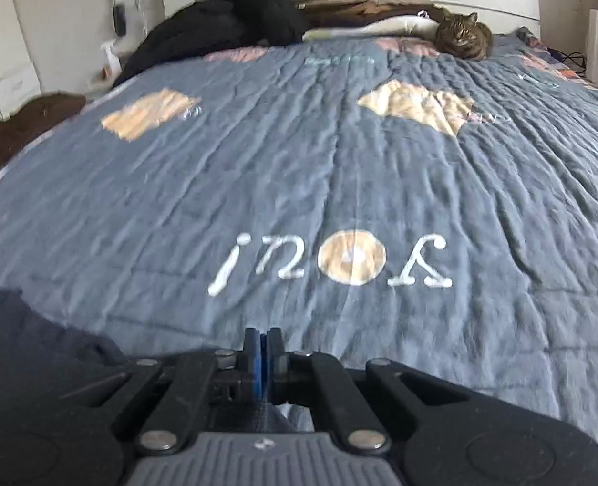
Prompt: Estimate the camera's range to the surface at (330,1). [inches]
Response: approx. 38.8 inches

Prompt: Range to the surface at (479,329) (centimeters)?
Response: approx. 22.8 centimeters

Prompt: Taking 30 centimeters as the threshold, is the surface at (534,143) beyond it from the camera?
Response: yes

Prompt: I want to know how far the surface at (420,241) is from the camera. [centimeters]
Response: approx. 30.1 centimeters

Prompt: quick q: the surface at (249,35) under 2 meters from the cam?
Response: yes

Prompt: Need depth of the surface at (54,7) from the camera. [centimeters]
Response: approx. 136.1 centimeters

